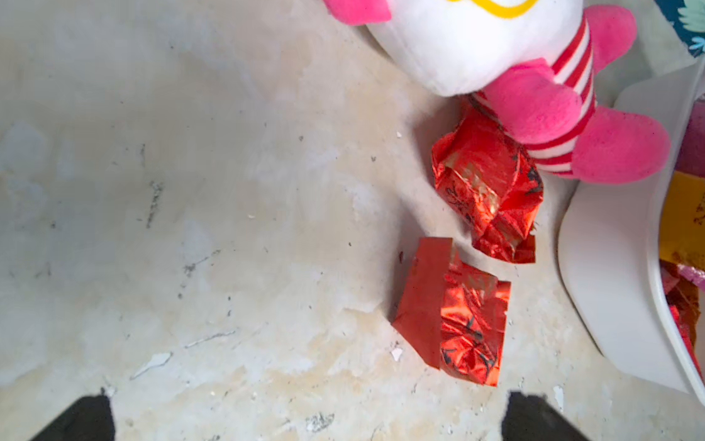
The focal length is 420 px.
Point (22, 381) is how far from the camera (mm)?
About 130 mm.
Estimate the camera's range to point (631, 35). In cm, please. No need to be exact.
About 25 cm.
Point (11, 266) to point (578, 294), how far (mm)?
About 336 mm.
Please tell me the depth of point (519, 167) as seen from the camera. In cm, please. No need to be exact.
About 24 cm.
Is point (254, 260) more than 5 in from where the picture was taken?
Yep.
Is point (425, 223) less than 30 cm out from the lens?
Yep.
